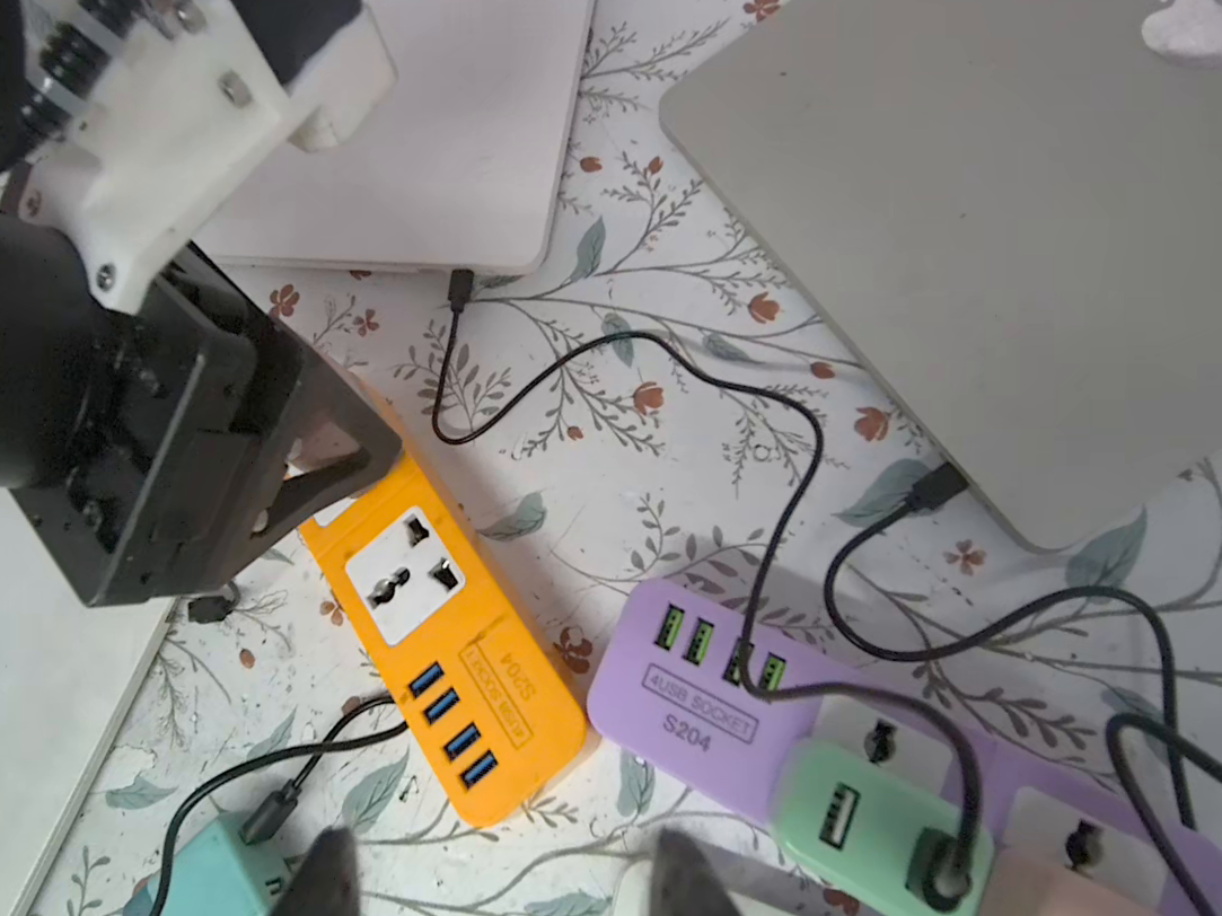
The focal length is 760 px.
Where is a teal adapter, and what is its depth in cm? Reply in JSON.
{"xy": [862, 826], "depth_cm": 16.6}
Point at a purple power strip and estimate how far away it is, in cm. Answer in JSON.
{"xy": [666, 704], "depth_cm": 22.7}
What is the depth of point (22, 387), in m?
0.14
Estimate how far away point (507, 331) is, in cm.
31.4
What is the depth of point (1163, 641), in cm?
22.1
